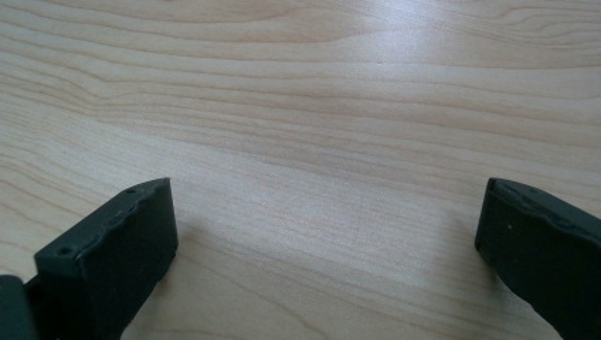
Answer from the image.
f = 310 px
From where this photo was taken, how far away is the point at <370, 252>? A rough figure will do. 10 centimeters
Which is farther out, the point at <30, 244> or the point at <357, 68>? the point at <357, 68>
How long would a straight line from the point at <492, 99> to the point at <370, 252> be? A rough figure will do. 8 centimeters
How distant is the point at <30, 244> from the point at <357, 68>? A rough figure will do. 13 centimeters
Does the point at <492, 99> lie farther from the camera than the point at <278, 240>? yes
depth from camera for the point at <262, 166>
A rough figure will do. 11 centimeters
Can you tell how far the point at <37, 165> is from the camera? A rough figure will do. 11 centimeters
